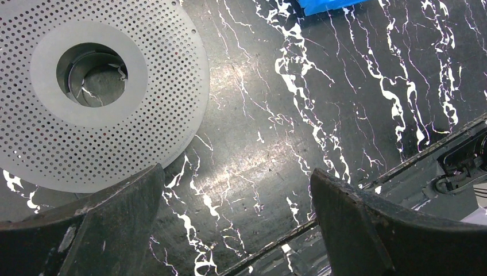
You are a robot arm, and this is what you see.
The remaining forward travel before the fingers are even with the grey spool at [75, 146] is 4 centimetres.
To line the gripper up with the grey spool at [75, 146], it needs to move 13 centimetres to the left.
